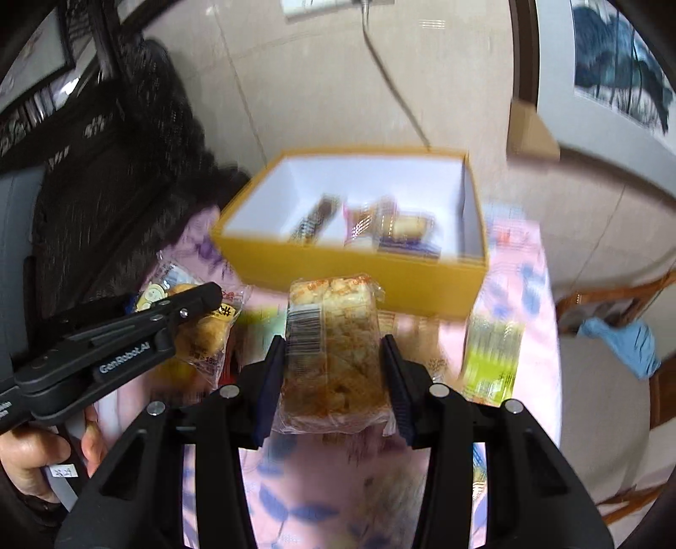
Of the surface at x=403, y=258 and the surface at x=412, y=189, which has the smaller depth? the surface at x=403, y=258
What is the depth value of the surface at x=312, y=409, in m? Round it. 0.10 m
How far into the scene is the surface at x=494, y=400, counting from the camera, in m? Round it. 0.21 m
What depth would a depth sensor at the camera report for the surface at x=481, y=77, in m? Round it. 0.24 m
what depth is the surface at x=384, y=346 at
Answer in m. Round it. 0.11 m
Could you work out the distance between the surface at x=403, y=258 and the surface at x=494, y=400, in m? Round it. 0.18 m
